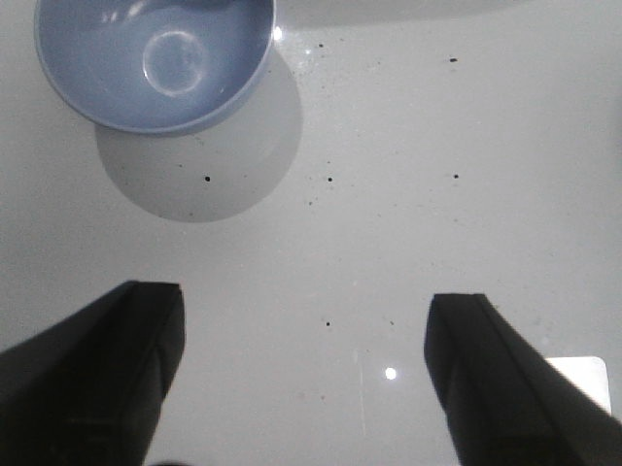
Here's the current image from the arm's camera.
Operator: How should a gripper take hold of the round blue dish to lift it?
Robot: Gently, by its rim
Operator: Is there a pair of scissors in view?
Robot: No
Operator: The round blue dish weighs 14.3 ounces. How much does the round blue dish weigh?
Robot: 14.3 ounces
Operator: The glossy white table seen at (437, 146) is how far from the camera (centimeters)? Round it. Use a full sentence.
Robot: The depth at the glossy white table seen at (437, 146) is 31cm.
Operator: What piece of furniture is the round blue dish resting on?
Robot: Table
Operator: Please report the distance between the lens and the spot at pixel (192, 355). Report lengths in centimeters. Round it. Use a full sentence.
Robot: From where the picture was taken, the spot at pixel (192, 355) is about 29cm away.
Operator: Estimate the camera's range to the spot at pixel (257, 68). Report lengths in centimeters. Round it. Use a full sentence.
Robot: Relative to the camera, the spot at pixel (257, 68) sits at a depth of 26cm.
